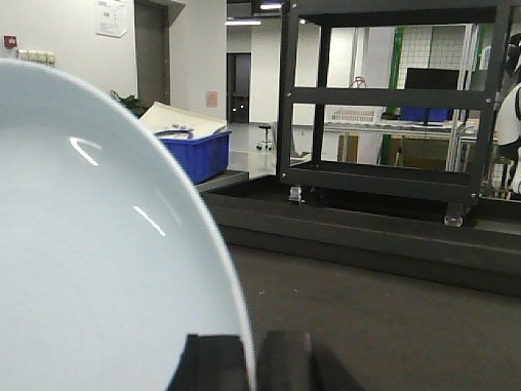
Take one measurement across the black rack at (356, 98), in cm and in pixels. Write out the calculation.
Actual span ≈ 67.2 cm
Endpoints: (280, 96), (494, 104)
Span in pixels = √((494 − 280)² + (104 − 96)²) = 214 px
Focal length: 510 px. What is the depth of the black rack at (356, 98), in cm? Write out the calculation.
Depth = focal length × actual span / span in pixels = 510 × 67.2 / 214 = 160.1 cm
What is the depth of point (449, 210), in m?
1.57
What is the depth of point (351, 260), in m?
1.01
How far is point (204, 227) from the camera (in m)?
0.14
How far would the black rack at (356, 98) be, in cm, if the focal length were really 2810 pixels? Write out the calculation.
Depth = focal length × actual span / span in pixels = 2810 × 67.2 / 214 = 882.4 cm
